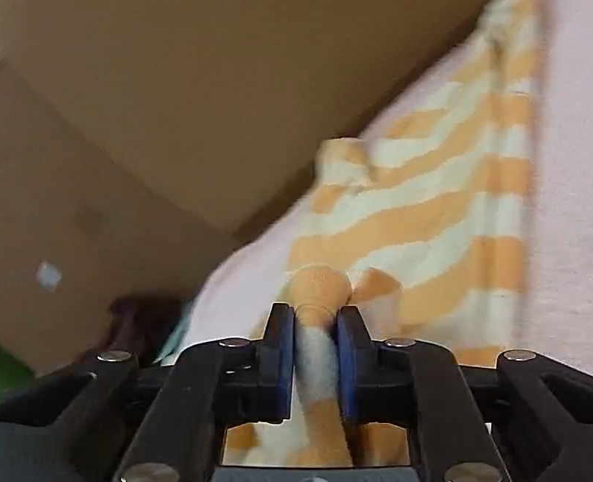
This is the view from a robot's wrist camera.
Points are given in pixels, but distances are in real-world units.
How far is pixel <535, 371> to pixel <351, 92>? No need to be exact.
Approximately 38 cm
From where this photo was taken, how far away is pixel <433, 63>? No need to be exact.
Approximately 39 cm
What distance is there between pixel <19, 154> and pixel <93, 92>? No need to be exact.
Approximately 19 cm
At what distance from the camera does pixel <93, 92> appear? No need to be exact.
Approximately 52 cm
Would you say pixel <535, 371> lies more than 18 cm from where the camera is? Yes or no?
No
How much distance separates the camera from pixel <143, 74>? No need to be exact.
Approximately 48 cm
Tell me the distance between the camera and pixel <351, 92>. No need to be exact.
Approximately 43 cm
Quick one: depth of pixel <404, 56>? No need to be exact.
Approximately 39 cm
